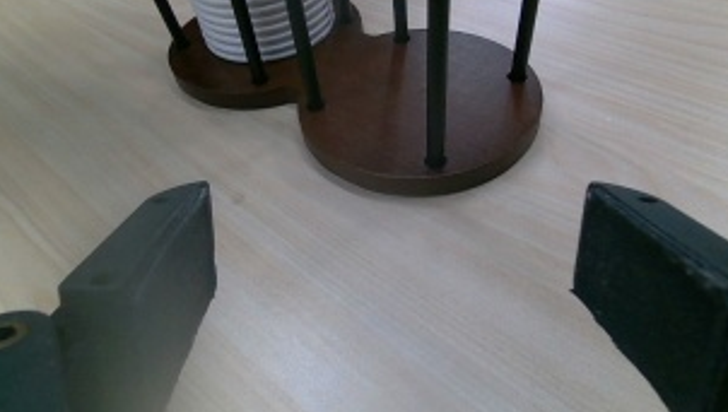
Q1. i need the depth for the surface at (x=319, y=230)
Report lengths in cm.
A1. Approximately 20.0 centimetres

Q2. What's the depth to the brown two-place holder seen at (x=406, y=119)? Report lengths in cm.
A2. Approximately 22.1 centimetres

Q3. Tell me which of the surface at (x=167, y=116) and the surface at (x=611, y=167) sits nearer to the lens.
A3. The surface at (x=611, y=167)

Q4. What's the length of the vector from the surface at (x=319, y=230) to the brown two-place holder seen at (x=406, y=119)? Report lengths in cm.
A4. Approximately 6.1 centimetres

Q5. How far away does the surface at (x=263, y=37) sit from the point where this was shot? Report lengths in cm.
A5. Approximately 25.0 centimetres

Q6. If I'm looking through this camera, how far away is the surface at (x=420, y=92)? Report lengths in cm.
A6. Approximately 23.1 centimetres

